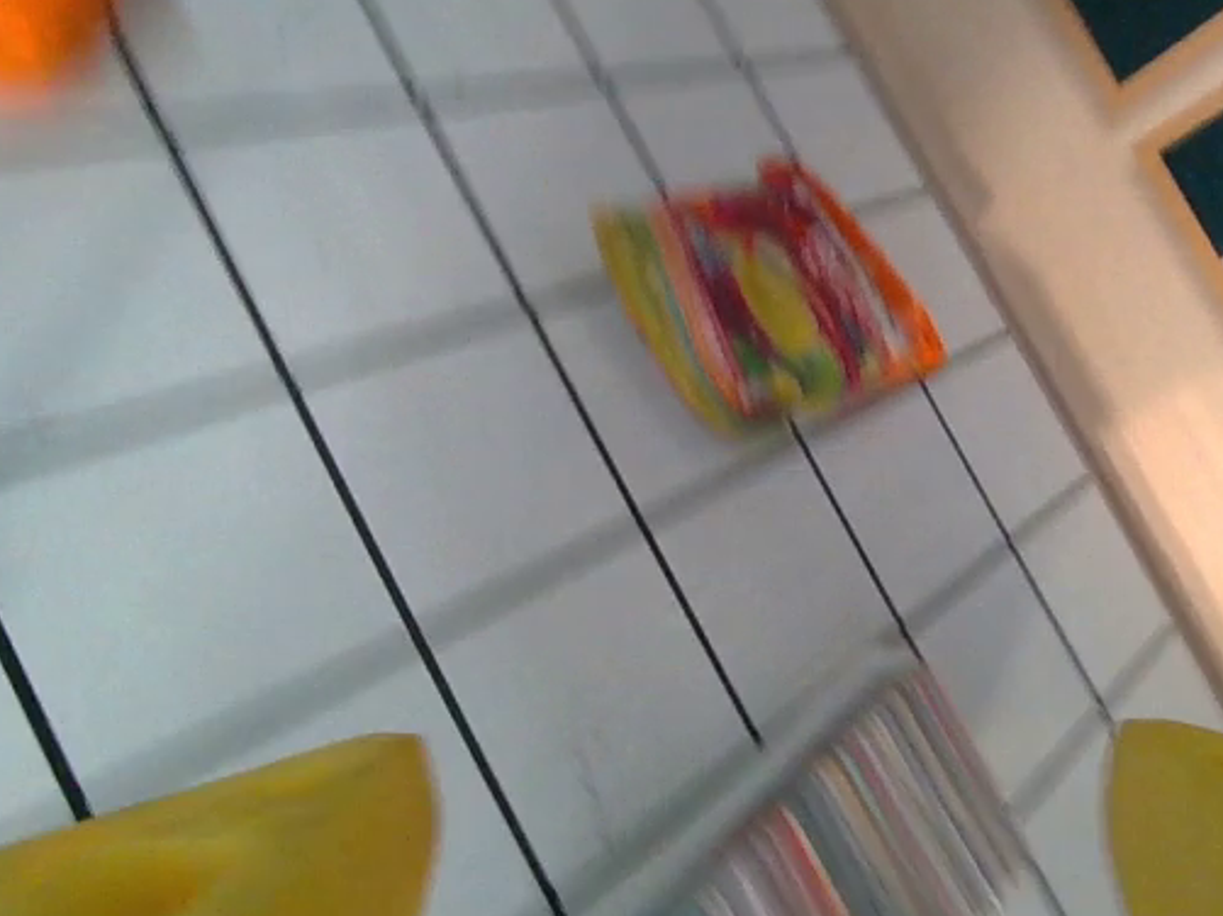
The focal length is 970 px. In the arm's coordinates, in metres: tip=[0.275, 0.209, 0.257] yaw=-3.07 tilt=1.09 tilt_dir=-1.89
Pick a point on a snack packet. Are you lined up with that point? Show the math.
Snack packet: at (768, 303)
Going straight down, the gripper lands at: (256, 893)
Gap right in the image ≈ 0.143 m
Gap up in the image ≈ 0.225 m
Image right, in the arm's axes = (cos(yaw), sin(yaw)) = (cos(-3.07), sin(-3.07)) = (-0.997, -0.072)
Image up, in the arm's axes = (-sin(yaw), cos(yaw)) = (0.072, -0.997)
Move = gap right · image right + gap up · image up = 0.143 · (-0.997, -0.072) + 0.225 · (0.072, -0.997) = (-0.126, -0.235) m
Goal = tip + move = (0.275, 0.209) + (-0.126, -0.235) = (0.149, -0.026) m
Length of the move = √((-0.126)² + (-0.235)²) = 0.267 m
Lined up (within 0.02 m)? 0.267 ≥ 0.02, so no
